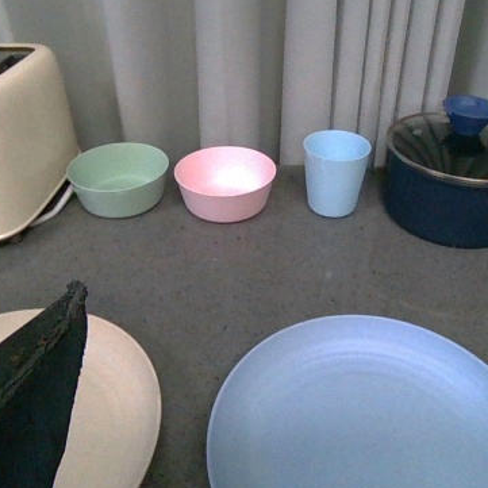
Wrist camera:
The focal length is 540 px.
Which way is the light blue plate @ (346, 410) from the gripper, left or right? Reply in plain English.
Right, that's it.
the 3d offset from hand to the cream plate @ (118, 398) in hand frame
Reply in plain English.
I'd say 113 millimetres to the left, 259 millimetres down and 186 millimetres forward.
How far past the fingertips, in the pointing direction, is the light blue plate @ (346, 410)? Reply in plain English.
185 millimetres ahead.
